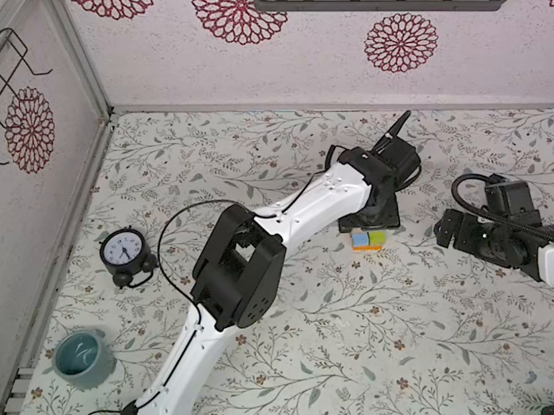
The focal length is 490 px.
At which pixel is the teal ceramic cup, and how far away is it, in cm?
(80, 356), 84.1 cm
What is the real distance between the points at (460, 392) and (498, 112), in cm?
69.2
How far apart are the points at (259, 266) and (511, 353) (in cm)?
55.1
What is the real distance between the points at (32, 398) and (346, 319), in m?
0.541
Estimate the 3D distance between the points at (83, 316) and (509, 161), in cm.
94.0
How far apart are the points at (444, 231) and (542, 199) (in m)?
0.350
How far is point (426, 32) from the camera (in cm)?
113.0
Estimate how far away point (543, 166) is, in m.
1.129
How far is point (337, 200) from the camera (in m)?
0.652
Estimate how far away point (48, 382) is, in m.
0.828
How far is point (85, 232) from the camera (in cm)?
101.7
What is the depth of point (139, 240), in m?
0.960
